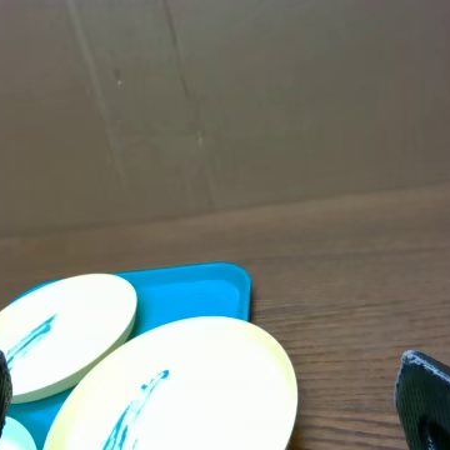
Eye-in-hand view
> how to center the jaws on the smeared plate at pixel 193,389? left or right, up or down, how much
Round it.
Left: 1 cm, down: 18 cm.
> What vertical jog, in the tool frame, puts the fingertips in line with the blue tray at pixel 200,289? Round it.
Down: 18 cm.
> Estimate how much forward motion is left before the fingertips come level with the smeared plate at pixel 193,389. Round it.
17 cm.
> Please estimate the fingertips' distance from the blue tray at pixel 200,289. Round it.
36 cm.
